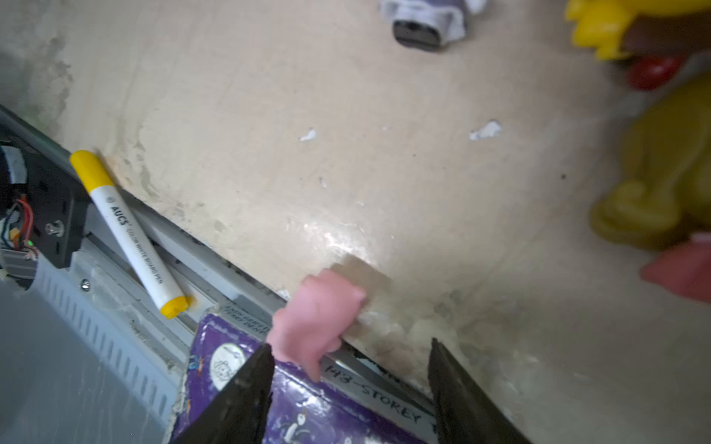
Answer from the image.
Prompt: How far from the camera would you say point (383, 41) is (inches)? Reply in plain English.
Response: In this image, the depth of point (383, 41) is roughly 4.4 inches.

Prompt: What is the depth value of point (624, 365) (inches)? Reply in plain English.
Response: Measured from the camera, point (624, 365) is 3.5 inches away.

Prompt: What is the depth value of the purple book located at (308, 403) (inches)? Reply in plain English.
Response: The z-distance from the camera to the purple book located at (308, 403) is 4.5 inches.

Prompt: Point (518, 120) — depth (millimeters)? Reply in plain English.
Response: Point (518, 120) lies at roughly 95 millimeters from the camera.

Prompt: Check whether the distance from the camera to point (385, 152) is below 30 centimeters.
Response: yes

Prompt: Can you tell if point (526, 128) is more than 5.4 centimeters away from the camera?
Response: yes

